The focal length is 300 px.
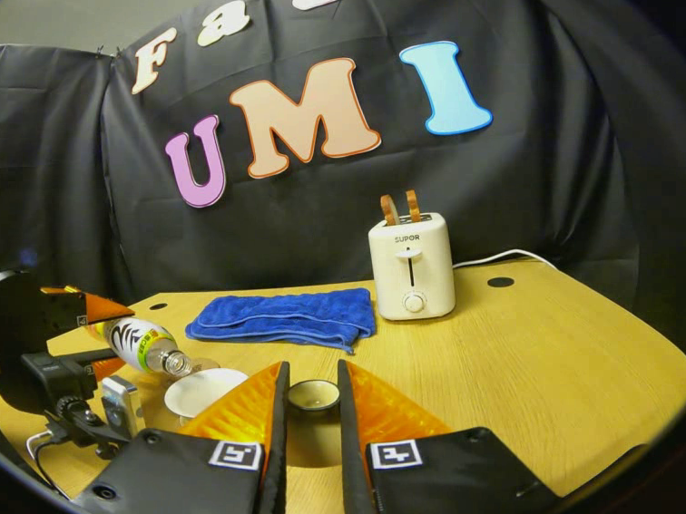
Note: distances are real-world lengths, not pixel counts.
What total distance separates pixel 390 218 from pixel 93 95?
1954mm

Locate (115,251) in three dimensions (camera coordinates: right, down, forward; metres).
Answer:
(-1.148, -0.012, 1.144)

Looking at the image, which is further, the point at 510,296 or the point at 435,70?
the point at 435,70

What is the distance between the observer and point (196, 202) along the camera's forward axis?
0.972 m

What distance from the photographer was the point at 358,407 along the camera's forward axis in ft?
0.335

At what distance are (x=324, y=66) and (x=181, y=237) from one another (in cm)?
88.8

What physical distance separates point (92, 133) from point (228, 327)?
1600 millimetres

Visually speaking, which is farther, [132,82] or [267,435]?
[132,82]

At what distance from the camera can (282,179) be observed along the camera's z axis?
832 mm

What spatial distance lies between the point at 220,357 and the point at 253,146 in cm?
72.0

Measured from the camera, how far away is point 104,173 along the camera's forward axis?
1104 mm

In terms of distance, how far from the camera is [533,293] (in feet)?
1.447

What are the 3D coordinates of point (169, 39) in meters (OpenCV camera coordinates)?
(-0.897, -1.319, 0.900)

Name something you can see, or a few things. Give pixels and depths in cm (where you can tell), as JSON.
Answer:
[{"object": "white toaster", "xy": [411, 267], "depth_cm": 43.4}, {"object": "small round teacup lid", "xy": [314, 394]}, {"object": "bottle", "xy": [144, 345]}, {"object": "wooden table", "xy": [549, 377]}, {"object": "folded blue towel", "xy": [282, 316], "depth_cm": 47.9}]

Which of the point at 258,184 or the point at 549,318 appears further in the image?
the point at 258,184

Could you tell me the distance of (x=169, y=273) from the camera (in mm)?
1073

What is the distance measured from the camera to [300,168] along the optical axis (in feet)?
2.639

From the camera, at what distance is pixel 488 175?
600 mm
